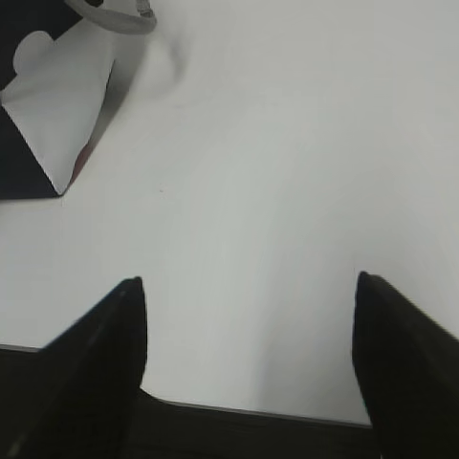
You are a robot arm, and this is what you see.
How much more must the gripper move forward for its fingers to be level with the lunch bag at <3, 115>? [inches] Roughly is fine. Don't use digits.
ten inches
The lunch bag at <3, 115> sits on which side of the fingers, left or right?
left
